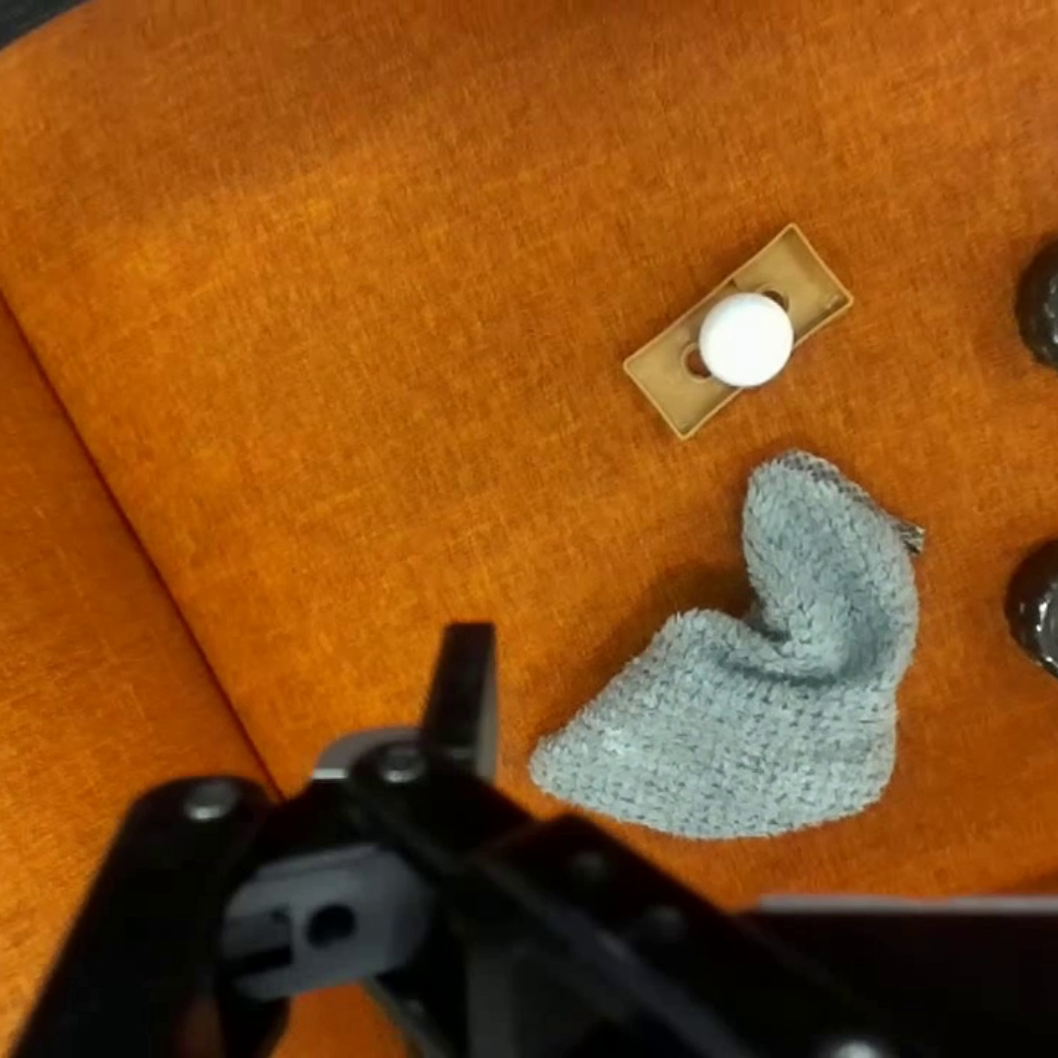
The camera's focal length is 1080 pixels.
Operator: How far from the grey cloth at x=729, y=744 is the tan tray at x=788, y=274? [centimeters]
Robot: 19.5cm
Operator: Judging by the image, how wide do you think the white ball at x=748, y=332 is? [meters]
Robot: 0.037m
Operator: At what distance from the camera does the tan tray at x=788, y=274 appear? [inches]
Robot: 17.7in
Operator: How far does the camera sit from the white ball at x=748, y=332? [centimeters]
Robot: 41.9cm
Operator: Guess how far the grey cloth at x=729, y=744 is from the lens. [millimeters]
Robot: 424mm
